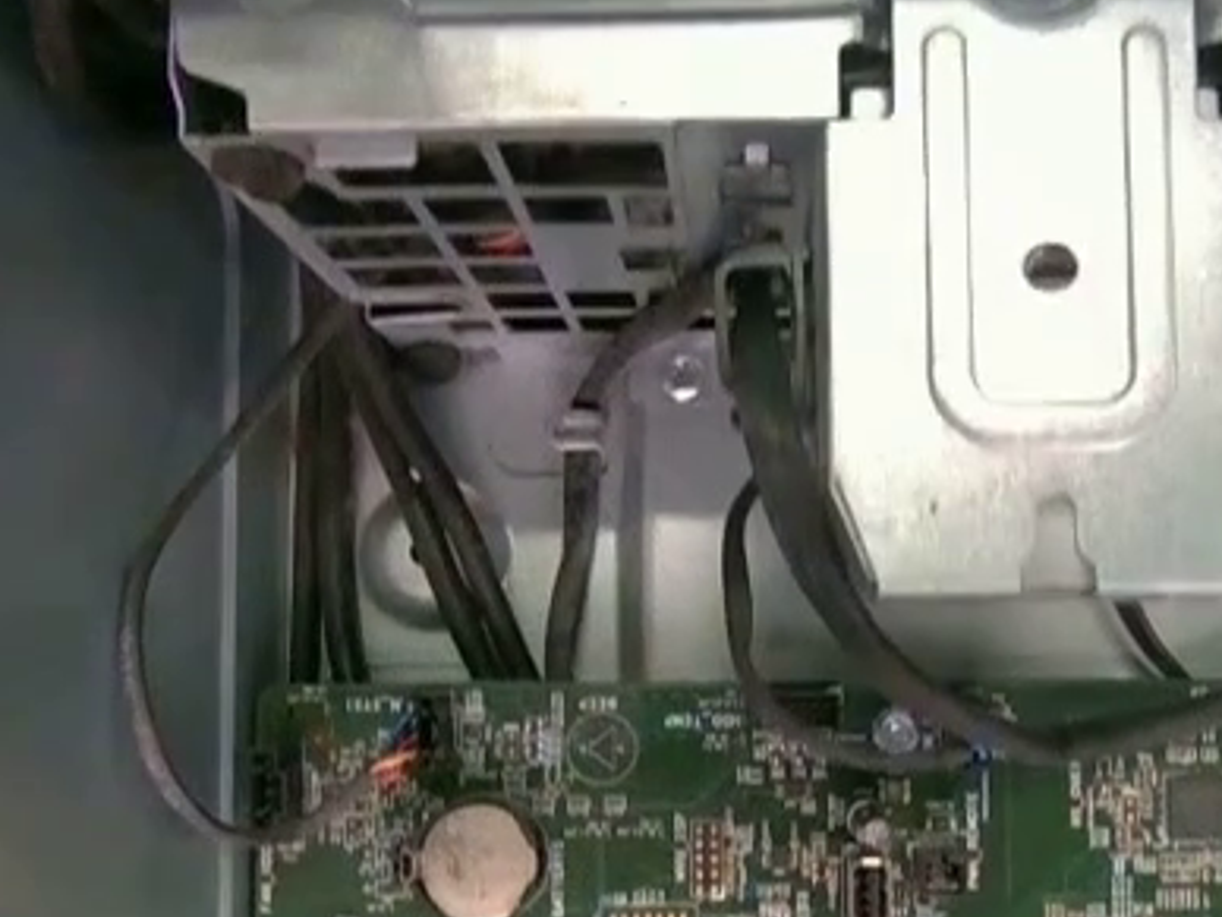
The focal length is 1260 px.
(1) Which has the larger distance to the camera, the coin battery or the metal drive cage?
Solution: coin battery
(2) Am I right that the coin battery is wider than 1 centimetre?
Solution: Yep.
